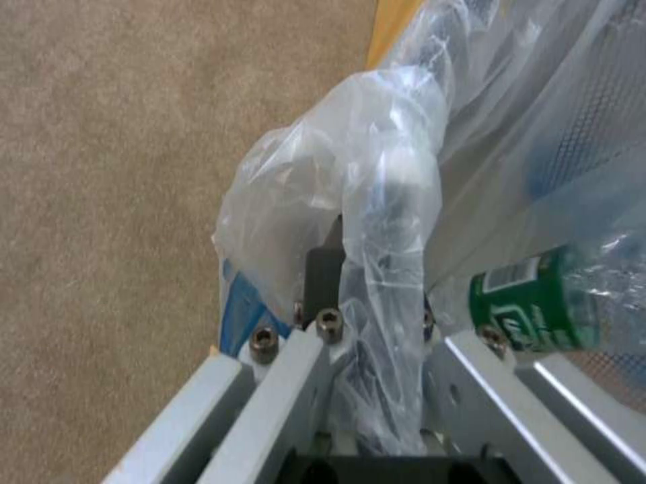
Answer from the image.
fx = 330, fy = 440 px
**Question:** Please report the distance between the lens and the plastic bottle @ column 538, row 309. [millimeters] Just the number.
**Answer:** 187

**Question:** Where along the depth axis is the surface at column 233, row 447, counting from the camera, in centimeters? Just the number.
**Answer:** 6.4

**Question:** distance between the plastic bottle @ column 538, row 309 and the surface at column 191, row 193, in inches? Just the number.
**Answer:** 16.9

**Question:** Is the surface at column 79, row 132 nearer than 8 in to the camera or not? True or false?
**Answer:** False.

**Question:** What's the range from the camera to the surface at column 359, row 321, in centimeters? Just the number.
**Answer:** 10.2

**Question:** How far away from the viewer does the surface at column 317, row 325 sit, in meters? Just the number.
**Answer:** 0.099

